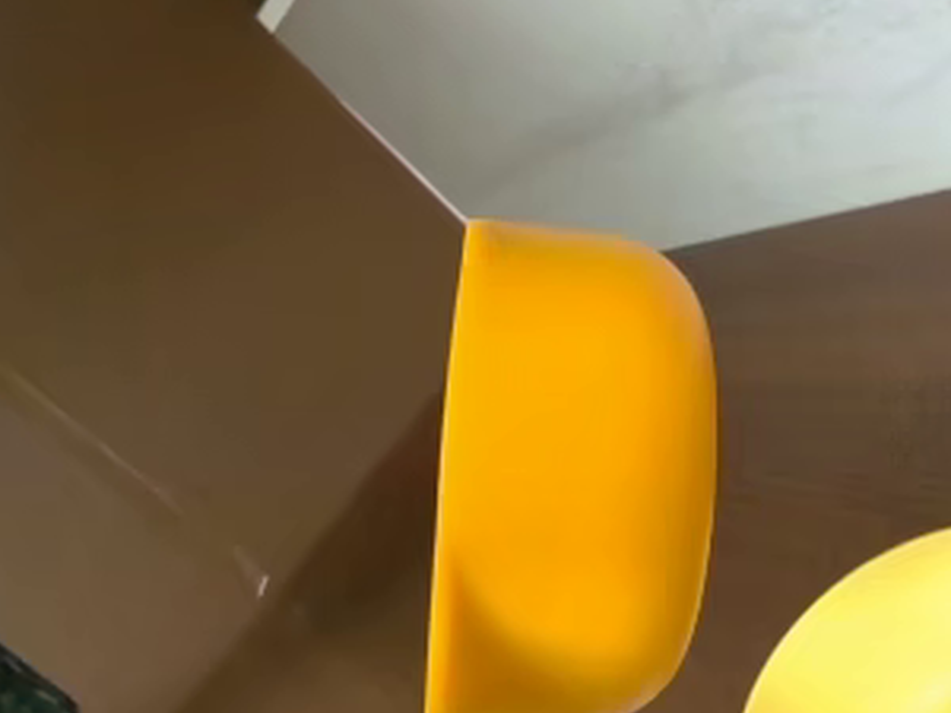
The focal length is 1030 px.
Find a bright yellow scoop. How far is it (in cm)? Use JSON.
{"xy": [578, 416], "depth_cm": 9.6}
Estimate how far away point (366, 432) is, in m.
1.034
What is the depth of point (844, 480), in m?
0.493
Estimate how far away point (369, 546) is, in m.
0.904
